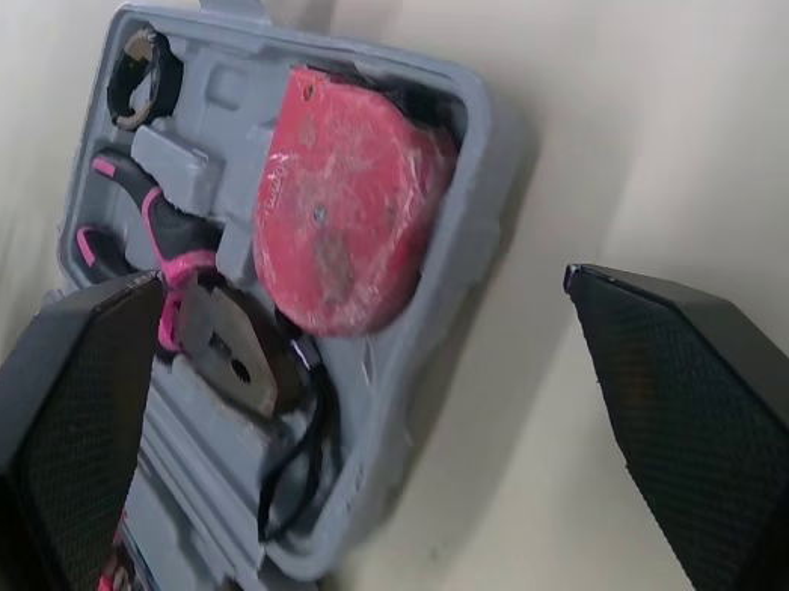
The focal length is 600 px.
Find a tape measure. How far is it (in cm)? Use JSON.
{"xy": [343, 213], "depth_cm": 12.9}
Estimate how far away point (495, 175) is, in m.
0.113
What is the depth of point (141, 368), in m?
0.087
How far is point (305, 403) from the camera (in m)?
0.150
